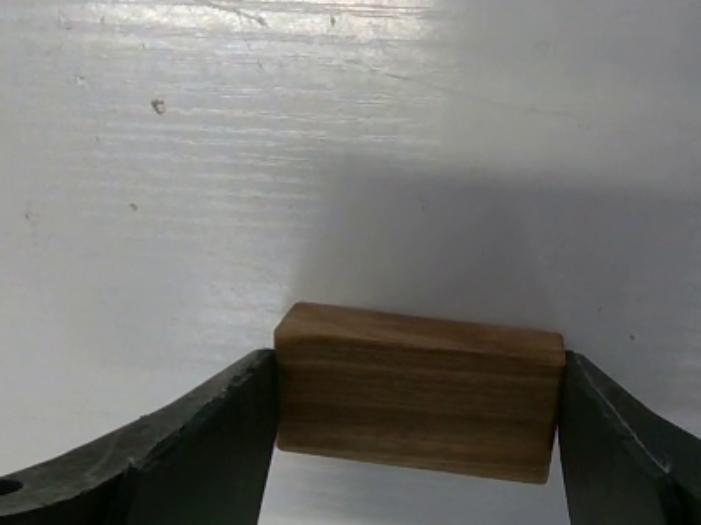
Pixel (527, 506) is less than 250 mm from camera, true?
Yes

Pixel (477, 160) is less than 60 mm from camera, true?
No

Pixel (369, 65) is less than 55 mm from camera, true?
No

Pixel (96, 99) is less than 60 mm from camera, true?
No

